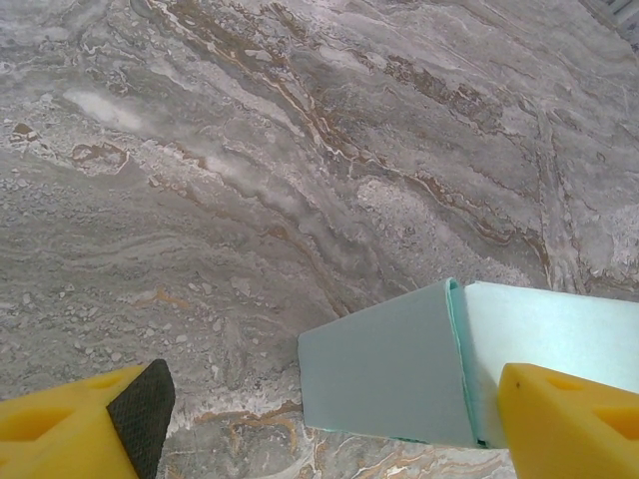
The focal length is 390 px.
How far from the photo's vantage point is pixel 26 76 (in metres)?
0.171

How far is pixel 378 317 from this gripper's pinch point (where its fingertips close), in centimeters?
3.8

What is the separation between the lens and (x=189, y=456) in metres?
0.149

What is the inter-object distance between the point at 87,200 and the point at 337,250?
120 millimetres

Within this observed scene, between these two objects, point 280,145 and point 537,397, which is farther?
point 280,145

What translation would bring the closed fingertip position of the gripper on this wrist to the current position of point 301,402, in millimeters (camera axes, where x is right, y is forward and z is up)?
(-12, 82, -38)

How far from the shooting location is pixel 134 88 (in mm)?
191

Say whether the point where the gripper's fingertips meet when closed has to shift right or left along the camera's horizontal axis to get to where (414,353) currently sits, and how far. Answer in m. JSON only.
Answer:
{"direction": "right", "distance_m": 0.024}

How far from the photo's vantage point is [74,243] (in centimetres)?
15.7

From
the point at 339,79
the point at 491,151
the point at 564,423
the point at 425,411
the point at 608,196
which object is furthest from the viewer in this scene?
the point at 608,196

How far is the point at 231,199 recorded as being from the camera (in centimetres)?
19.4

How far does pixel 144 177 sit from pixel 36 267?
0.057 m

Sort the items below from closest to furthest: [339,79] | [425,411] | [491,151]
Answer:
[425,411], [339,79], [491,151]

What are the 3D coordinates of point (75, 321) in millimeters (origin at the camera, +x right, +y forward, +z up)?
(-95, 148, -31)

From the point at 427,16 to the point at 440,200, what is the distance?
18.3 cm

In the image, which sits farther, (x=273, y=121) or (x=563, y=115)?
(x=563, y=115)

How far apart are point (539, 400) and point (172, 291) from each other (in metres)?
0.141

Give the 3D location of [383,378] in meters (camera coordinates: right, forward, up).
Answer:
(0.018, 0.121, -0.043)

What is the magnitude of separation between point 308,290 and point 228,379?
0.184 feet

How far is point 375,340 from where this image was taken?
126 mm

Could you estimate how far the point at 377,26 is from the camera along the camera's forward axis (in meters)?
0.299

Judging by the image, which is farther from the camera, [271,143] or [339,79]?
[339,79]

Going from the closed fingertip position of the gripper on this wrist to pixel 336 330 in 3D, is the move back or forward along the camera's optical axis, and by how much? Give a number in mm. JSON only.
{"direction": "forward", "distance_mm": 57}

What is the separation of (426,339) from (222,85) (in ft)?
0.585

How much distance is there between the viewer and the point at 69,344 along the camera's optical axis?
144 mm

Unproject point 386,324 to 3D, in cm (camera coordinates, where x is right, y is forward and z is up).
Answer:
(1.9, 12.1, -2.6)

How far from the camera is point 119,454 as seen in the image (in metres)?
0.074
